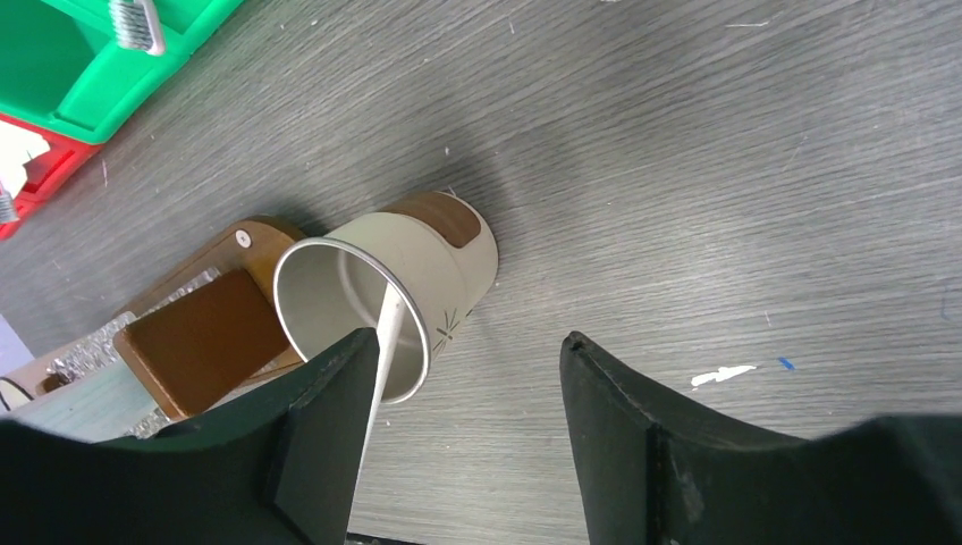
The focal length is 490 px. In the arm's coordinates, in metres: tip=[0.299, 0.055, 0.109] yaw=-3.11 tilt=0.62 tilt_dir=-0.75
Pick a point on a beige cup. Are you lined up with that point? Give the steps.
Beige cup: pixel (454, 260)
Where the gripper would land if lowered straight down: (564, 233)
Error right in the image ~ -0.035 m
Error up in the image ~ -0.004 m
Image right, in the arm's axes = (cos(yaw), sin(yaw)) = (cos(-3.11), sin(-3.11)) = (-1.000, -0.032)
Image up, in the arm's axes = (-sin(yaw), cos(yaw)) = (0.032, -1.000)
Move = error right * image right + error up * image up = -0.035 * (-1.000, -0.032) + (-0.004) * (0.032, -1.000) = (0.035, 0.005) m
Target = tip + move = (0.299, 0.055) + (0.035, 0.005) = (0.334, 0.060) m
Length of the move = sqrt(0.035**2 + 0.005**2) = 0.035 m
Lined up (within 0.02 m)? 0.035 >= 0.02, so no
